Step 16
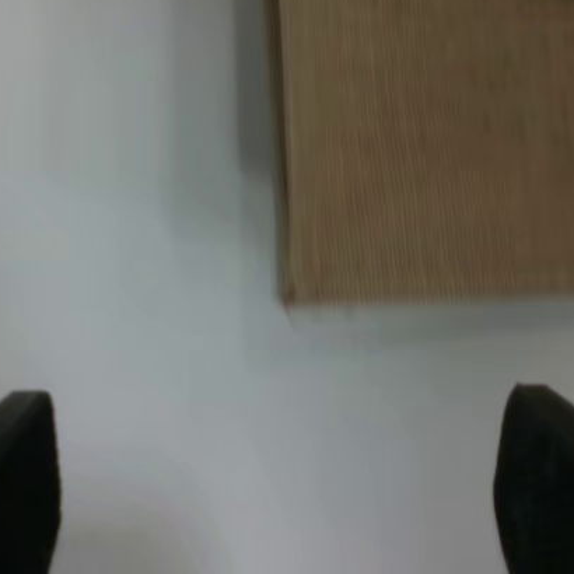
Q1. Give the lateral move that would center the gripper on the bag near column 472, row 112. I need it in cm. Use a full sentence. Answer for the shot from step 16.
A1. To line the gripper up with the bag near column 472, row 112, it needs to move 9.1 cm to the right.

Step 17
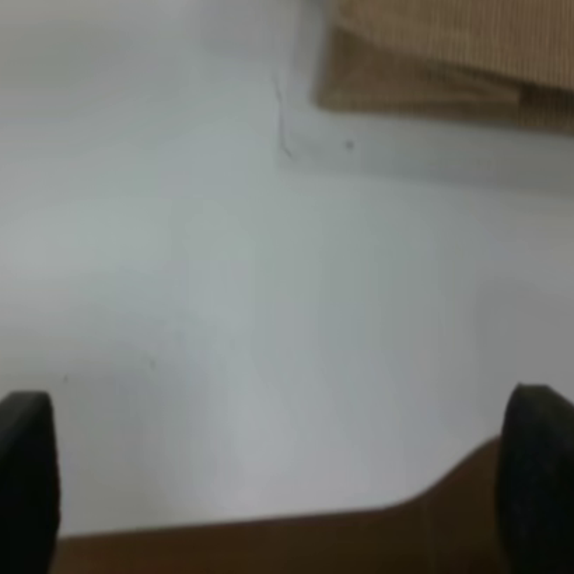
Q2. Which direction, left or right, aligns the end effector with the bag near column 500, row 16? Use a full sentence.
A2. Aligning the TCP with the bag near column 500, row 16 requires a shift to the right.

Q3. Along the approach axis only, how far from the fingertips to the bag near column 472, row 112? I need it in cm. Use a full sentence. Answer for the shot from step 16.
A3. Along where the gripper points, the separation between its tips and the bag near column 472, row 112 is 25.7 cm.

